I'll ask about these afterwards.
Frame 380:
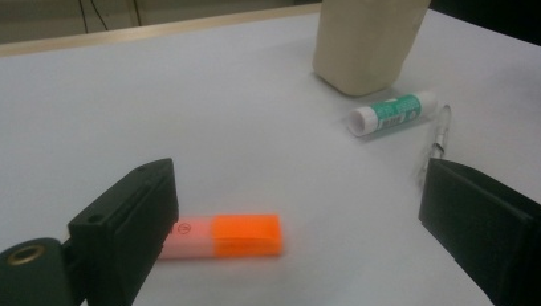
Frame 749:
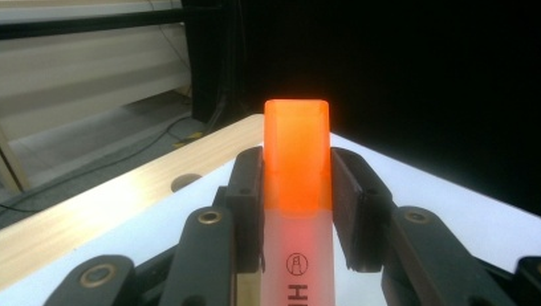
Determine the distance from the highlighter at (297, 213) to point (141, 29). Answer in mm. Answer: 1619 millimetres.
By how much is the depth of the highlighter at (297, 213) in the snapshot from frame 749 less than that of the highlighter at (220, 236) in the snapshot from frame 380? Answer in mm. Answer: 83 millimetres.
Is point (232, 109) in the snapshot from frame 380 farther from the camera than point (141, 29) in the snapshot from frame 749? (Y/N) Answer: N.
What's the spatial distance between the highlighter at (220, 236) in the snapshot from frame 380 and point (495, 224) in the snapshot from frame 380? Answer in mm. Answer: 136 millimetres.
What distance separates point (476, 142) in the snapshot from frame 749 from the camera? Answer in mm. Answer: 722 millimetres.
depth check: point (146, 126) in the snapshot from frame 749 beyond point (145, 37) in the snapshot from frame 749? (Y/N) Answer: Y.
